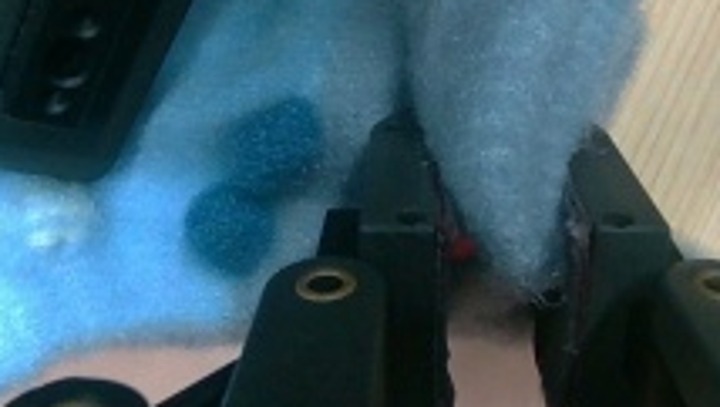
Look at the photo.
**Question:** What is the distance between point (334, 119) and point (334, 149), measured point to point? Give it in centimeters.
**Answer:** 0.4 cm

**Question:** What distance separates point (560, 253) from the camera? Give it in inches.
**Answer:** 3.4 in

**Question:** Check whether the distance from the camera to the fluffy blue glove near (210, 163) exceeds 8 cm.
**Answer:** yes

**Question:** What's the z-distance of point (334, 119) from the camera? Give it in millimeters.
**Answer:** 101 mm

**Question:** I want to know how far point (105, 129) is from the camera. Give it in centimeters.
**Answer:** 9.6 cm

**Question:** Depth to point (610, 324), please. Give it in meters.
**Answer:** 0.077 m

